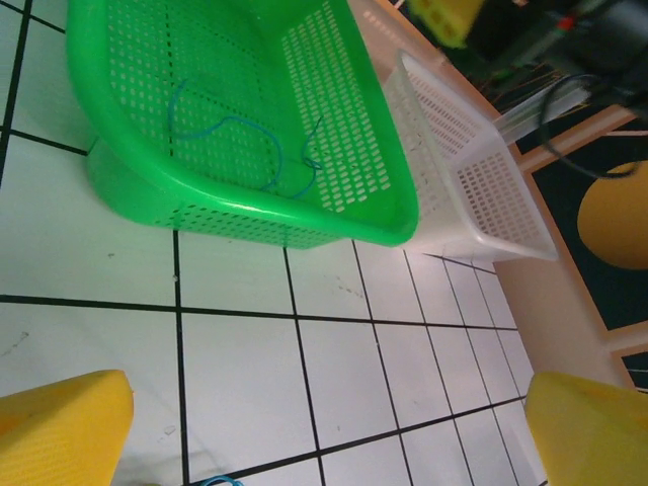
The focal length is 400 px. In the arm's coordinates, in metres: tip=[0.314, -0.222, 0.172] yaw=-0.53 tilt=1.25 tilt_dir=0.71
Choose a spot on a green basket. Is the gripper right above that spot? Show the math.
Green basket: at (281, 66)
Going straight down, the gripper lands at: (82, 468)
Gap right in the image ≈ 0.063 m
Gap up in the image ≈ 0.404 m
Image right, in the arm's axes = (cos(yaw), sin(yaw)) = (cos(-0.53), sin(-0.53)) = (0.863, -0.506)
Image up, in the arm's axes = (-sin(yaw), cos(yaw)) = (0.506, 0.863)
Move = gap right × image right + gap up × image up = 0.063 × (0.863, -0.506) + 0.404 × (0.506, 0.863) = (0.259, 0.317) m
Goal = tip + move = (0.314, -0.222) + (0.259, 0.317) = (0.573, 0.095) m
Length of the move = √(0.259² + 0.317²) = 0.409 m
Lined up (within 0.02 m)? 0.409 ≥ 0.02, so no
